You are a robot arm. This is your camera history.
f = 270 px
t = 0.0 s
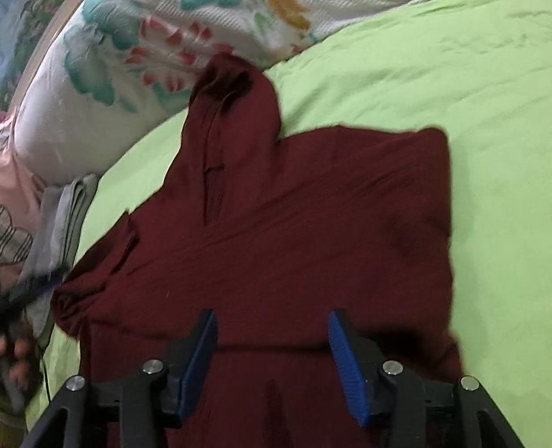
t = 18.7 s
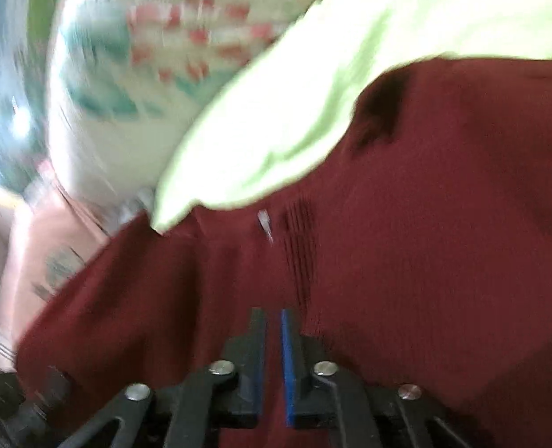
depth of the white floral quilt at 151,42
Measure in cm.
34.3cm
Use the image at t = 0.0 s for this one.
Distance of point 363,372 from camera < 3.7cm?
nope
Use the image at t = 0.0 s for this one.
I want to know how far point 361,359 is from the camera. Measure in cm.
7.8cm
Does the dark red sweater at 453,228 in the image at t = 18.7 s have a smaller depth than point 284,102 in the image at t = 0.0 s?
yep
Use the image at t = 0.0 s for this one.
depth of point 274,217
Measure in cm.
27.1cm
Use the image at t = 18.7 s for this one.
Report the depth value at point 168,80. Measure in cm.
41.2cm
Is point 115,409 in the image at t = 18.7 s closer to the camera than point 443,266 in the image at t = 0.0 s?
yep
